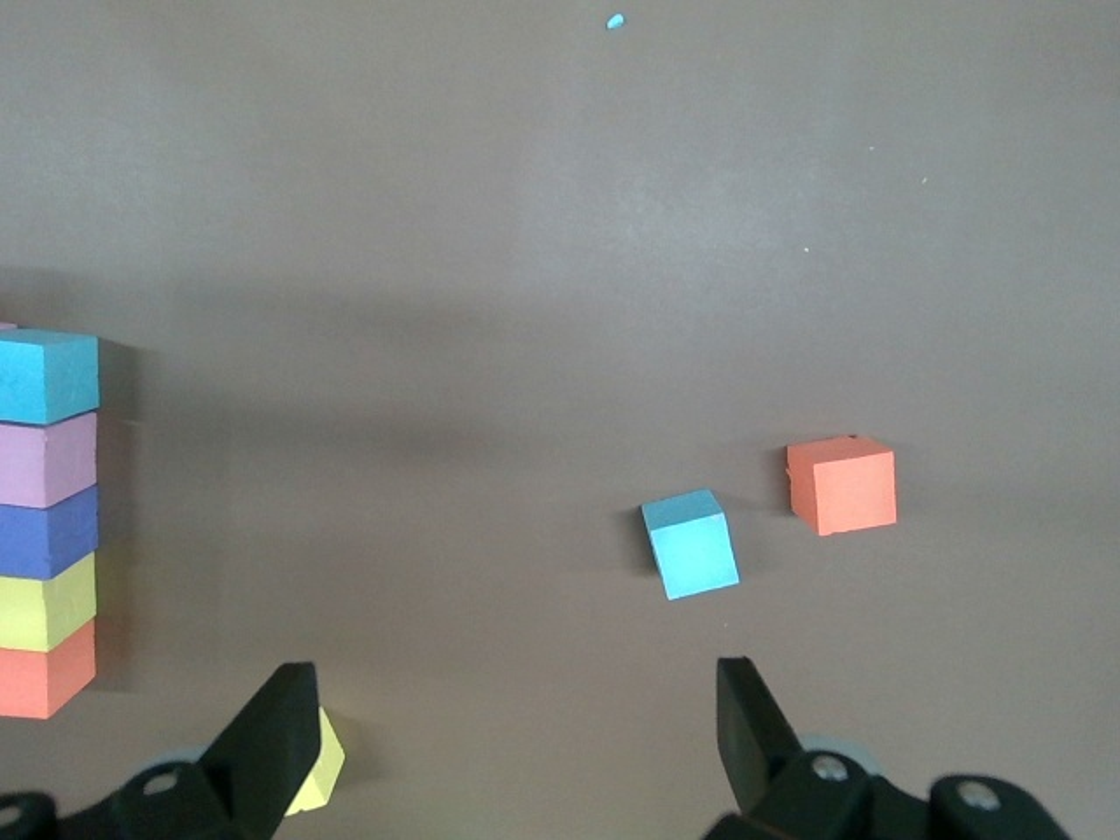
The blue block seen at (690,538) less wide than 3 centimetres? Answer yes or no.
no
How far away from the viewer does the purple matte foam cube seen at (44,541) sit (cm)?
51.3 centimetres from the camera.
